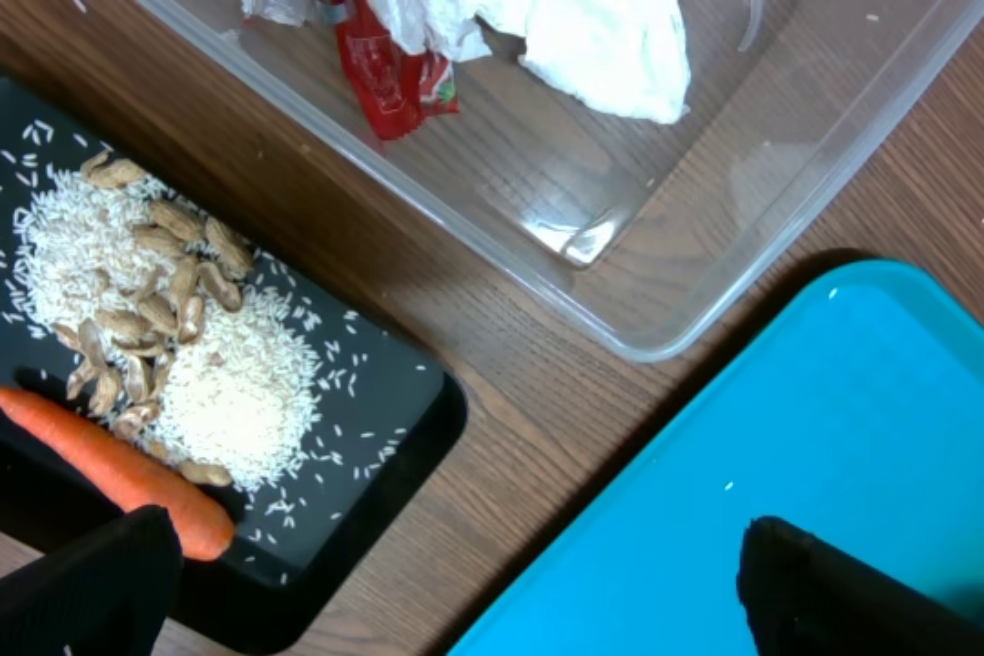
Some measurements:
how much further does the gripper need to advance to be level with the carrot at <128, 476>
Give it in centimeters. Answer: 15.9 cm ahead.
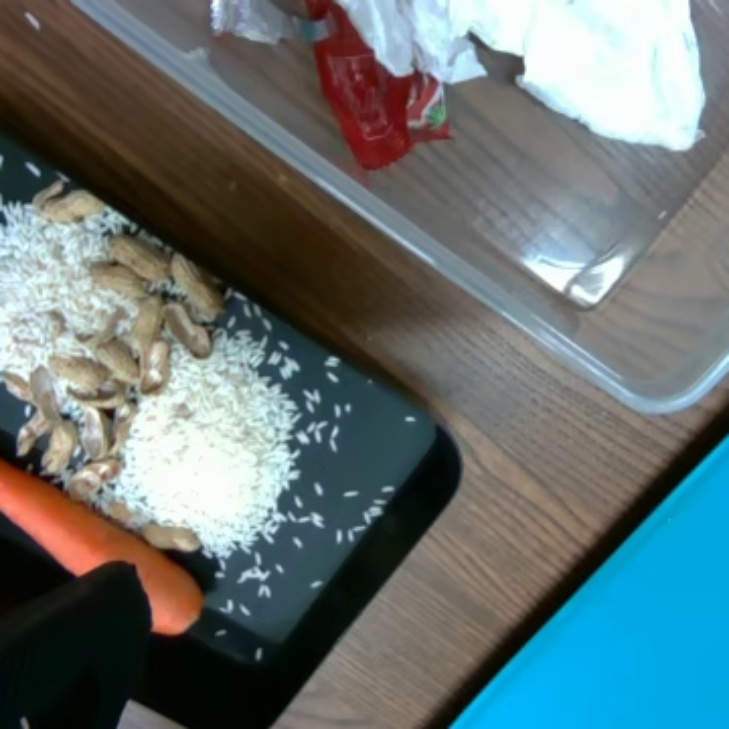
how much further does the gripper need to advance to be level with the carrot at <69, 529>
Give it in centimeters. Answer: 15.8 cm ahead.
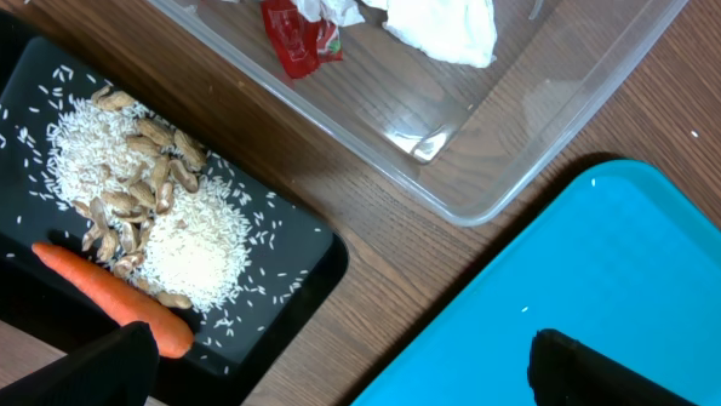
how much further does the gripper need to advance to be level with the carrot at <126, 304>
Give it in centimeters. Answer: 15.9 cm ahead.
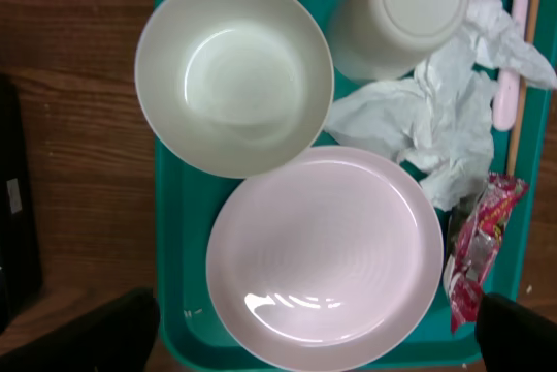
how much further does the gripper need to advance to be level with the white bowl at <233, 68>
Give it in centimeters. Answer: 18.4 cm ahead.
